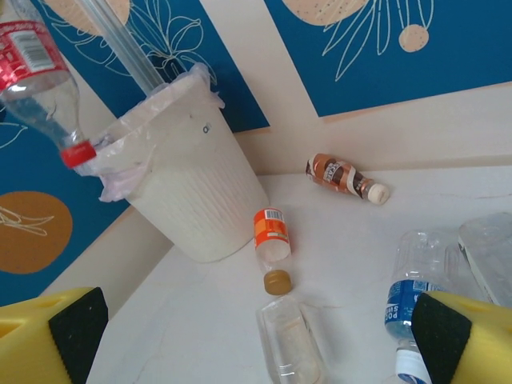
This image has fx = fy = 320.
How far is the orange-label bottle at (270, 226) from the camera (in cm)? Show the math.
Actual size ≈ 5.2 cm
Edge pixels: (255, 229), (285, 224)
Size in pixels = √((285 − 255)² + (229 − 224)²) = 30 px
Depth = focal length × actual size / size in pixels = 320 × 5.2 / 30 = 55.5 cm
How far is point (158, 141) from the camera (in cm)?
47.4
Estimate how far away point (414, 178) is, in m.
0.521
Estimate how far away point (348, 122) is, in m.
0.557
